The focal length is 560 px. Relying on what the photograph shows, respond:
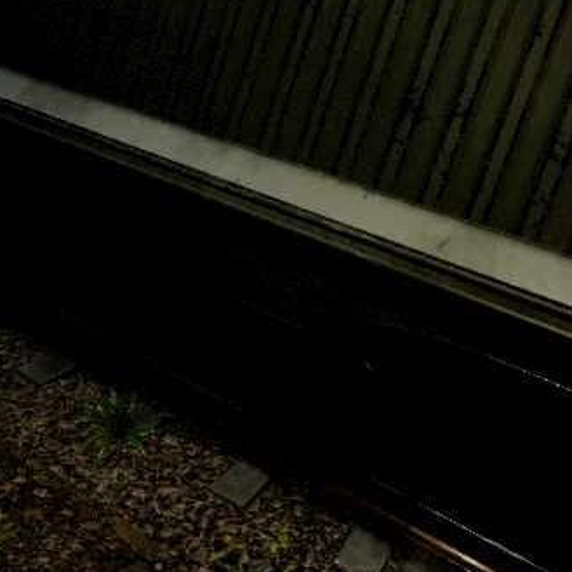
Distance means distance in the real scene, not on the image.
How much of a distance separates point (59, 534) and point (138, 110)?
2.66m

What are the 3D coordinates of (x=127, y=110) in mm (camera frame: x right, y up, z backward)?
(-1073, 1239, -3980)

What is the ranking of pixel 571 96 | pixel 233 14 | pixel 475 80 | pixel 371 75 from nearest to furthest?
pixel 571 96, pixel 475 80, pixel 371 75, pixel 233 14

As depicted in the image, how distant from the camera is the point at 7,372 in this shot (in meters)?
3.76

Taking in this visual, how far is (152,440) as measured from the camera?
11.2 ft

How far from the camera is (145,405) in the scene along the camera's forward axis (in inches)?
142

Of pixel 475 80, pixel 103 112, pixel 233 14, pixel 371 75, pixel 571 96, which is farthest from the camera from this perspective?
pixel 103 112

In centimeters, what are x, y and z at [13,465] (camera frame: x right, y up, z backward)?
(-132, -87, -299)

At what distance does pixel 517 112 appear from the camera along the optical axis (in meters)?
2.76

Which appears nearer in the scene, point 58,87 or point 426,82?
point 426,82

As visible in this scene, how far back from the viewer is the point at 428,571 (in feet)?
9.25

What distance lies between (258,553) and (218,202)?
6.31 feet

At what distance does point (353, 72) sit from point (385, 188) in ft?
2.44

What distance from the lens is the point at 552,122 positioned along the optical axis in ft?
8.86

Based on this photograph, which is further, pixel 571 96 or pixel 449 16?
pixel 449 16

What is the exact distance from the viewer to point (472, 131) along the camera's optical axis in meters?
2.91

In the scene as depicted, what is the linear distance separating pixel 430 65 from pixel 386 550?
2.60 meters

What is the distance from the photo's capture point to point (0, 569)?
2.27 m

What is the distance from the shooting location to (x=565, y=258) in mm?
2627

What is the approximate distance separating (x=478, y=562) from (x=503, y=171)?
2.06 m

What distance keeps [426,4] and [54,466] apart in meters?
3.19

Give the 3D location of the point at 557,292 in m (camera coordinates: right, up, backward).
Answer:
(1.32, -0.03, -2.55)
